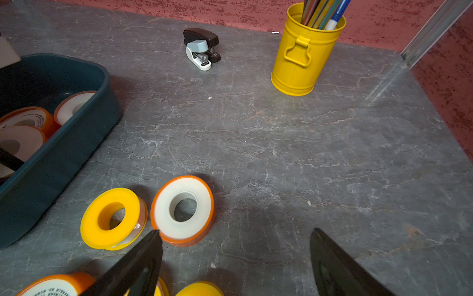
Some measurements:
- camera depth of the orange-rimmed roll at (37,120): 0.24 meters
- camera depth of the orange-sided plastic tape roll at (184,233): 0.17 meters
- camera depth of the yellow roll at (99,236): 0.17 meters
- sideways move to the orange-rimmed roll at (37,120): 0.28 meters to the left
